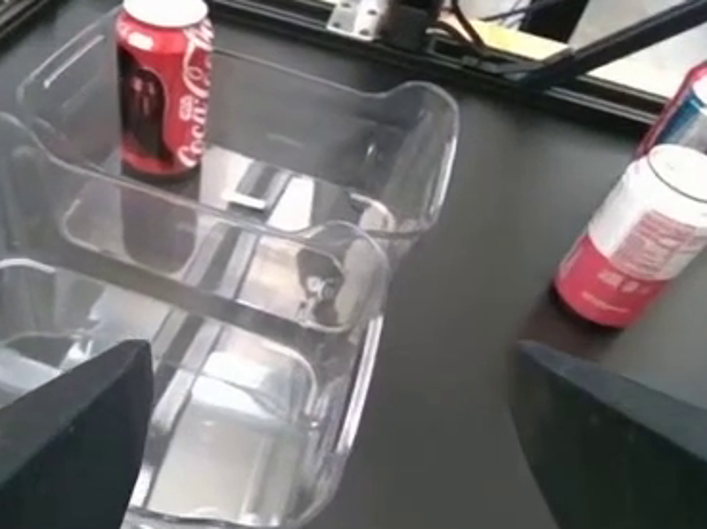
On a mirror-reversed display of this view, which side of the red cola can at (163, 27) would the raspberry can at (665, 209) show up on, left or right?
Left
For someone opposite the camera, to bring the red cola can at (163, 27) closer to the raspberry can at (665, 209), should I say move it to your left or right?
Left
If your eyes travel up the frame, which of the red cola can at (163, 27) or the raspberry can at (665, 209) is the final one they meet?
The red cola can
